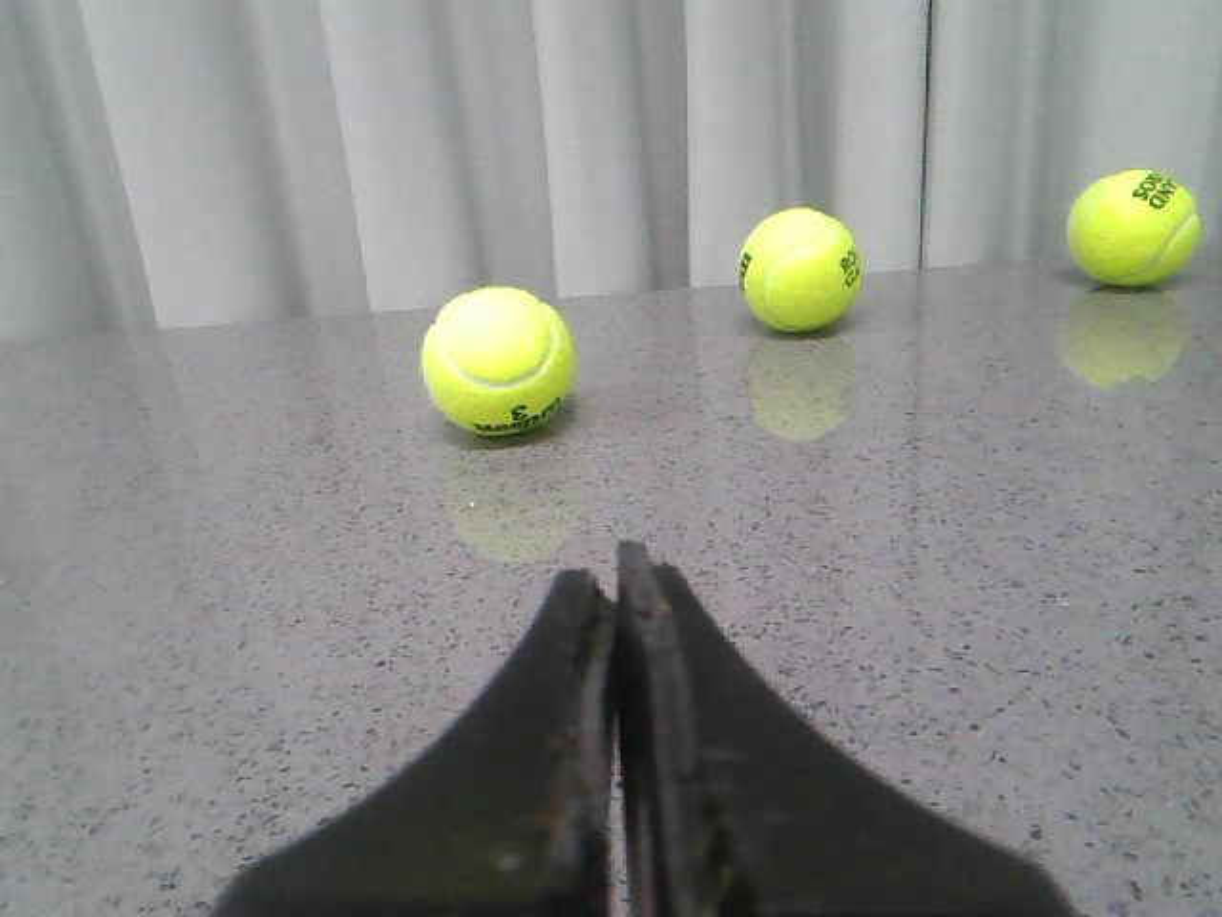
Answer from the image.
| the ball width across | 7 centimeters |
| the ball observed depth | 40 centimeters |
